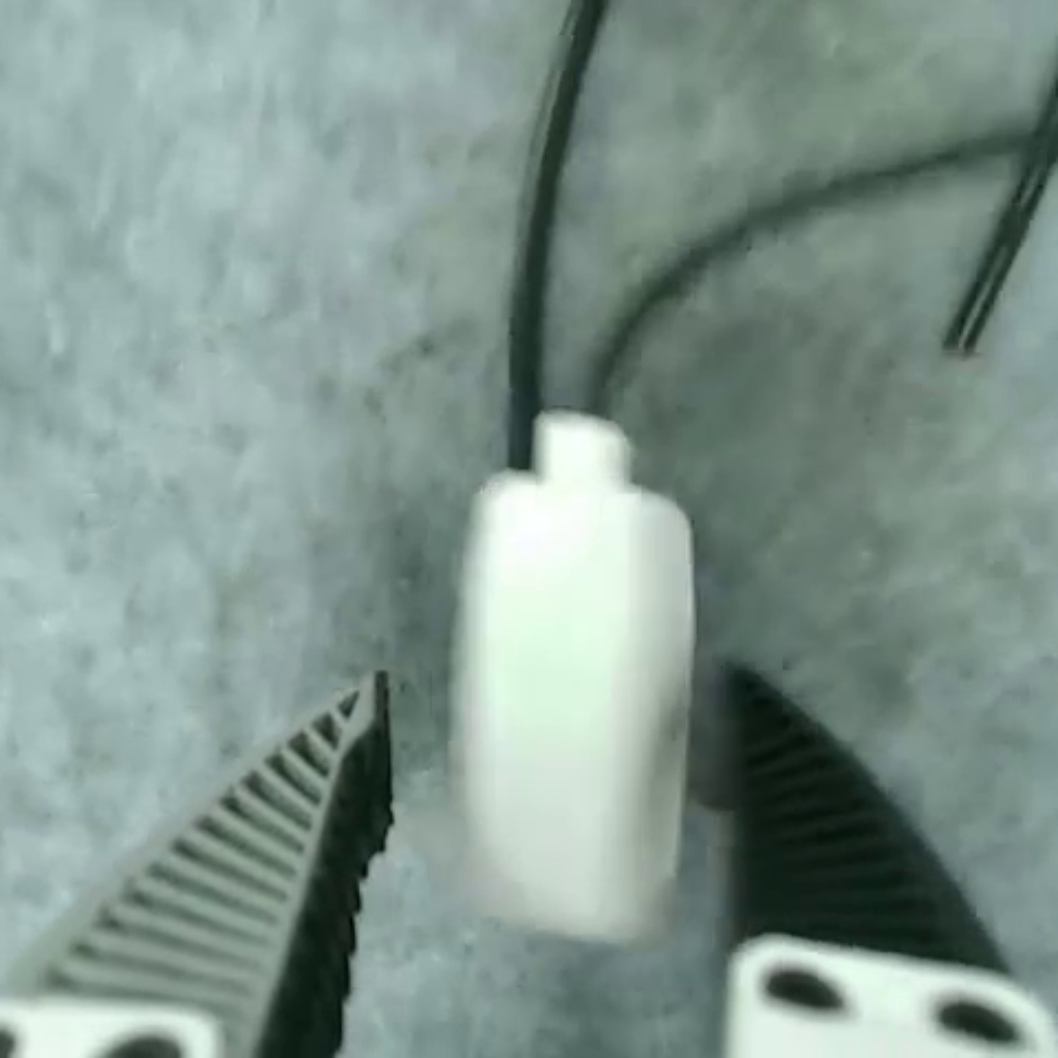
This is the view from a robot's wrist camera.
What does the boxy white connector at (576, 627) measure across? 2.6 cm
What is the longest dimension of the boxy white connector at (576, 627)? 5.8 cm
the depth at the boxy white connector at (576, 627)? 10.7 cm
